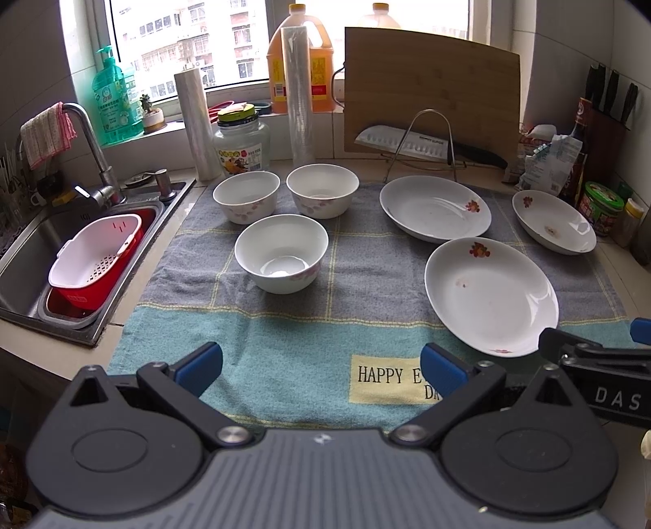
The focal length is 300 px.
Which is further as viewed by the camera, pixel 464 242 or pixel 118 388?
pixel 464 242

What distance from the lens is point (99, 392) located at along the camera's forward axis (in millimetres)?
70

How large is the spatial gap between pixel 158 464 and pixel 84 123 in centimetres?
70.4

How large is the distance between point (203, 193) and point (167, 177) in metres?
0.10

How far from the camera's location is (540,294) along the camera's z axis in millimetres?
314

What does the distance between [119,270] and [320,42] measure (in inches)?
22.26

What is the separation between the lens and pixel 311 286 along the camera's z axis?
14.55 inches

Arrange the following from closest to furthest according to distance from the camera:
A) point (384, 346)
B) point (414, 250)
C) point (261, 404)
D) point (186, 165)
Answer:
point (261, 404) < point (384, 346) < point (414, 250) < point (186, 165)

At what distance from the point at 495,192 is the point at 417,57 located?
0.995ft

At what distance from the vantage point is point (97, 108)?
1.789ft

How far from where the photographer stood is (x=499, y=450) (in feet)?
0.15

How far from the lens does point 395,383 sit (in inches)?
10.84

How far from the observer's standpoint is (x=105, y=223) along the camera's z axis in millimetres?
514

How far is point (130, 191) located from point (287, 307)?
55.1cm

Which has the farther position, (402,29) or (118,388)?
(402,29)

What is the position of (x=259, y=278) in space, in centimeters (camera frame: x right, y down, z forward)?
(-6.6, 0.5, 32.0)

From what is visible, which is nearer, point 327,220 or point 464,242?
point 464,242

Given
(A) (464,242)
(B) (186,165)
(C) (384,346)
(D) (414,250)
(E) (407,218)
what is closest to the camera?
(C) (384,346)

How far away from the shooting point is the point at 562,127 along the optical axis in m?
0.48

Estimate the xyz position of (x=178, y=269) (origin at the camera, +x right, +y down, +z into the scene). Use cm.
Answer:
(-20.2, -0.6, 39.4)

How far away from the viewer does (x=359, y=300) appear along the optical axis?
1.151 ft

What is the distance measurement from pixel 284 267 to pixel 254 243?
4.8cm

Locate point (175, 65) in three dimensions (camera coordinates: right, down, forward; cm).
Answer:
(-39.4, -56.1, 60.4)
